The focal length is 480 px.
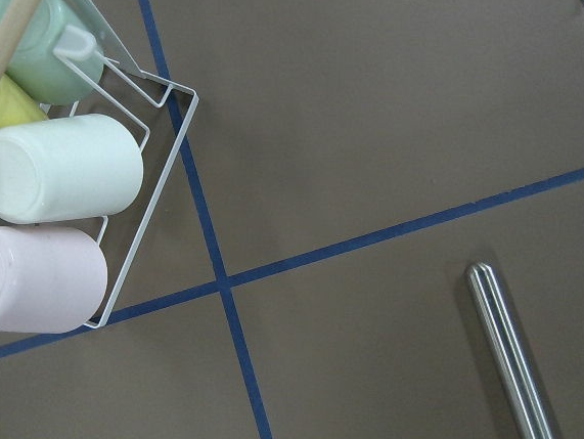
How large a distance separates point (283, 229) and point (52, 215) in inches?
7.77

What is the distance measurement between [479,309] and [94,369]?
0.335 meters

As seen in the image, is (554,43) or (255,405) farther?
(554,43)

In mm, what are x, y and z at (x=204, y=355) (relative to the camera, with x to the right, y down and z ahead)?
(-76, 118, 413)

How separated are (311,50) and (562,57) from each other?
23.3cm

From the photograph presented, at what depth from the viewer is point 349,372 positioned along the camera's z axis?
41.1 centimetres

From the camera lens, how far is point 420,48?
0.447 metres

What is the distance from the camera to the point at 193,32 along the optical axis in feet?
1.475

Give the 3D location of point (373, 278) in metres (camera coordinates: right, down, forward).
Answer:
(0.072, 0.052, 0.421)

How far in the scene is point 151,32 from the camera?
45.0cm

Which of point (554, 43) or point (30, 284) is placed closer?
point (30, 284)

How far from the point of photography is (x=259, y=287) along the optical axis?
421 mm

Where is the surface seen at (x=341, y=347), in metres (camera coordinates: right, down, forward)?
(0.042, 0.110, 0.414)

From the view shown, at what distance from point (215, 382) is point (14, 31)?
0.302 metres

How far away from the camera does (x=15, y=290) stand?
0.861 ft

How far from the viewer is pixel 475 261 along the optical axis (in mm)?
424

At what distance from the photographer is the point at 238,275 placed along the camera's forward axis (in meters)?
0.422

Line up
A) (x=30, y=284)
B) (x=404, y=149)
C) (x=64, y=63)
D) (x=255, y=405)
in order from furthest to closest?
(x=404, y=149), (x=255, y=405), (x=64, y=63), (x=30, y=284)

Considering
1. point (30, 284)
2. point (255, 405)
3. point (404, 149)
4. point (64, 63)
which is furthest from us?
point (404, 149)

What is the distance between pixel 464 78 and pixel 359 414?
316mm

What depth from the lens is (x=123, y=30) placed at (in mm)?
450

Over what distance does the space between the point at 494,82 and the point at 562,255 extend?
167 mm

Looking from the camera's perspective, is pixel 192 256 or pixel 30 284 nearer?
pixel 30 284
